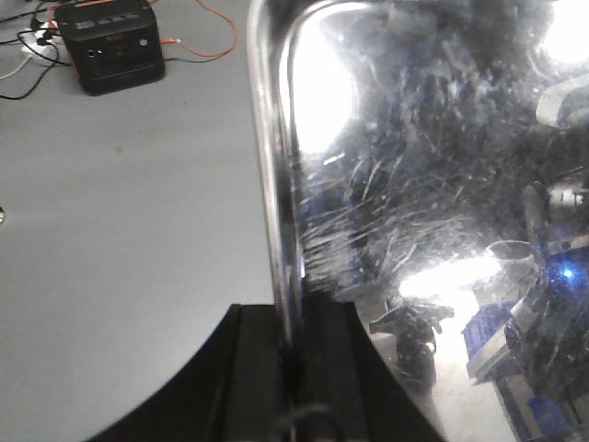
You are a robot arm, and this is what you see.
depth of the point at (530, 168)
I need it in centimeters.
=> Close to 16.0 cm.
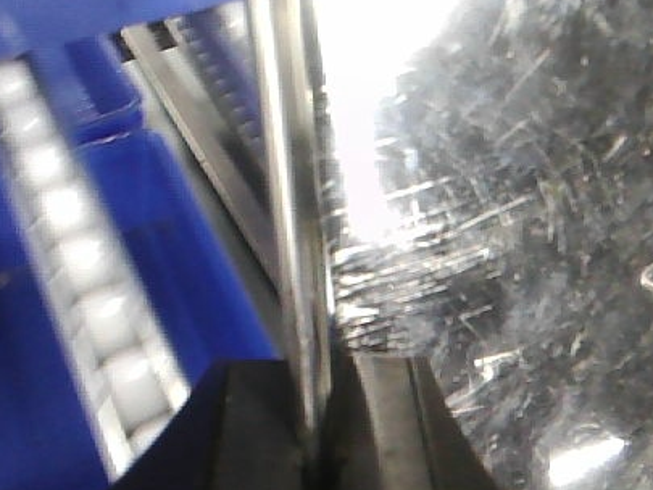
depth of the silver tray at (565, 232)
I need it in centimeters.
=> Close to 19.4 cm.
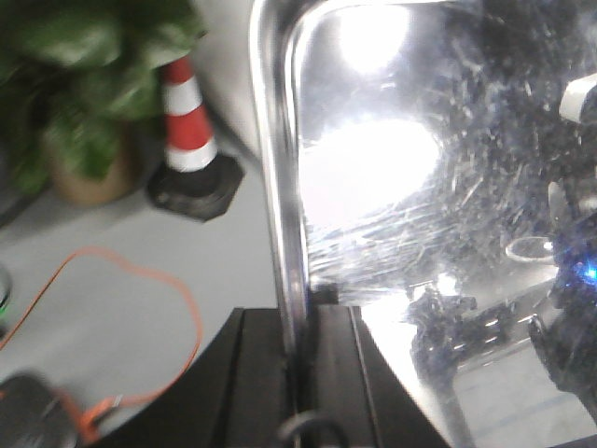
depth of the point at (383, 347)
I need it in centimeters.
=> Close to 17.3 cm.
